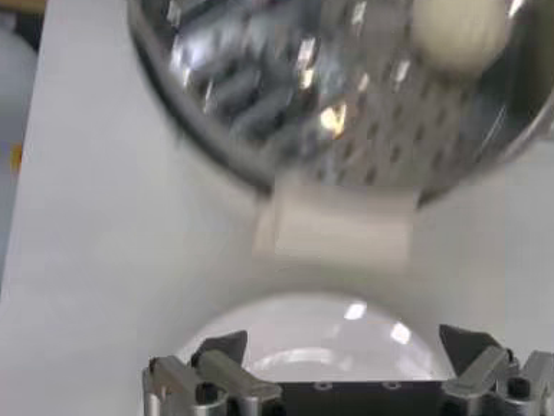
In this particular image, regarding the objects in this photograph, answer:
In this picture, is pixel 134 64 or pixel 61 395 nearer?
pixel 61 395

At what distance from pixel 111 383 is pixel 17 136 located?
2.351ft

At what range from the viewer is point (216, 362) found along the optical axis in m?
0.171

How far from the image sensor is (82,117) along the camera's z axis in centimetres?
46.4

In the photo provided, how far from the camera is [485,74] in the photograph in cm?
34.3

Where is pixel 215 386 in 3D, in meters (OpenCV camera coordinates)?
(-0.020, 0.058, 0.153)

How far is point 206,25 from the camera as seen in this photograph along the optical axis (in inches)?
13.08

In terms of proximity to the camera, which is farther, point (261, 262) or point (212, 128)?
point (261, 262)

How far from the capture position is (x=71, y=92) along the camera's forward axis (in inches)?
18.41

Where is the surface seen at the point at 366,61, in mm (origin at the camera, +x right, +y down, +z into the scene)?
(65, -106, 342)

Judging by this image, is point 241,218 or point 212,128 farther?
point 241,218

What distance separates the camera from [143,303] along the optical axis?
1.432 feet

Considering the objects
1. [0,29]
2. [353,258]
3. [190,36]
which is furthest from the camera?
[0,29]

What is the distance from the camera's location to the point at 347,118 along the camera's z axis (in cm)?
33.4

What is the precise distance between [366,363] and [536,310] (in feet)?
0.656

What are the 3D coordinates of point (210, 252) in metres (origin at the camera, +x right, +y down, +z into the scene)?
(-0.061, 0.042, 0.452)

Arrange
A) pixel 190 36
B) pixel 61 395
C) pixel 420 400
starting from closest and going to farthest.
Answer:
pixel 420 400
pixel 190 36
pixel 61 395

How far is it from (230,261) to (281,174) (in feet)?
0.673

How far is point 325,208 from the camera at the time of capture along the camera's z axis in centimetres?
26.6

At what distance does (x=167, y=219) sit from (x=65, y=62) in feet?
0.583

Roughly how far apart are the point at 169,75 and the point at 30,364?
0.300 m

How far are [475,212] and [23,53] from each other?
36.32 inches

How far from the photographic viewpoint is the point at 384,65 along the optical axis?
34.4cm
